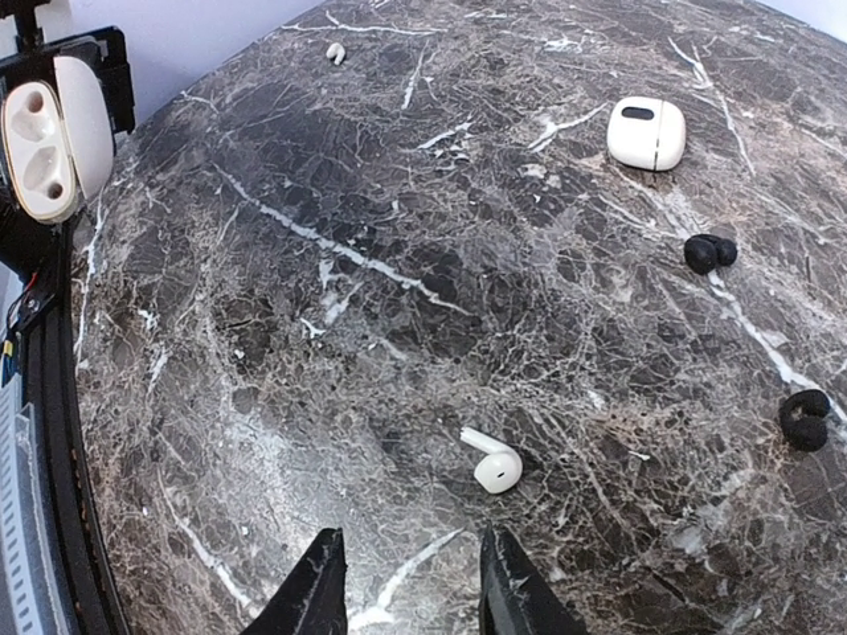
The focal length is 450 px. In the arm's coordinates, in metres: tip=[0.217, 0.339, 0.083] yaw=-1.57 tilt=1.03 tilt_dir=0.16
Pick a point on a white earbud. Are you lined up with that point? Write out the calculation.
White earbud: at (498, 470)
Where the gripper would land, going straight down: (465, 557)
Error right in the image: about 0.015 m
Error up in the image: about 0.031 m
Image right, in the arm's axes = (cos(yaw), sin(yaw)) = (cos(-1.57), sin(-1.57)) = (0.001, -1.000)
Image up, in the arm's axes = (-sin(yaw), cos(yaw)) = (1.000, 0.001)
Move = error right * image right + error up * image up = 0.015 * (0.001, -1.000) + 0.031 * (1.000, 0.001) = (0.031, -0.015) m
New position = tip + move = (0.217, 0.339) + (0.031, -0.015) = (0.248, 0.324) m
Distance to move = sqrt(0.031^2 + (-0.015)^2) = 0.034 m
Lined up (within 0.02 m)? 0.034 >= 0.02, so no
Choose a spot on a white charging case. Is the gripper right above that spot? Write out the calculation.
White charging case: at (645, 135)
Where the gripper would land, going straight down: (465, 557)
Error right in the image: about 0.115 m
Error up in the image: about 0.185 m
Image right, in the arm's axes = (cos(yaw), sin(yaw)) = (cos(-1.57), sin(-1.57)) = (0.001, -1.000)
Image up, in the arm's axes = (-sin(yaw), cos(yaw)) = (1.000, 0.001)
Move = error right * image right + error up * image up = 0.115 * (0.001, -1.000) + 0.185 * (1.000, 0.001) = (0.185, -0.115) m
New position = tip + move = (0.217, 0.339) + (0.185, -0.115) = (0.402, 0.224) m
Distance to move = sqrt(0.185^2 + (-0.115)^2) = 0.218 m
Lined up (within 0.02 m)? 0.218 >= 0.02, so no
